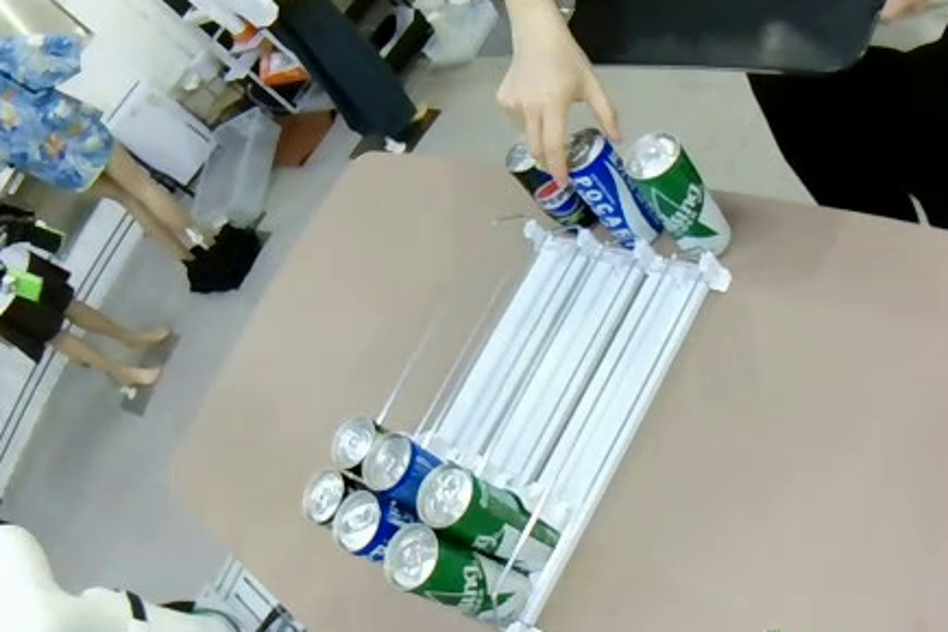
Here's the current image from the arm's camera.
width of the green can at pixel column 661, row 168?
It's about 0.047 m across.

How much is the distance from the green can at pixel column 661, row 168 to the white three-lane rack at pixel column 545, row 395?
They're about 0.244 m apart.

depth from camera for the green can at pixel column 661, row 168
It's 0.633 m away.

